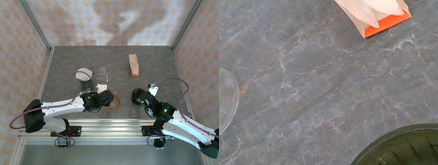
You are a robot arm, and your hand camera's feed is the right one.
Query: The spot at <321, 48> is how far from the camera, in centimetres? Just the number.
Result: 37.4
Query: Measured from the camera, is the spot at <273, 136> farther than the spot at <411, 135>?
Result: Yes
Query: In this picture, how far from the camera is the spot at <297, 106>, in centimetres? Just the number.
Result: 34.7
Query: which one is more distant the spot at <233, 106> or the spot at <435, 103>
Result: spot at <233, 106>
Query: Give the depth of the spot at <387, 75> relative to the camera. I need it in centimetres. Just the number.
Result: 31.2
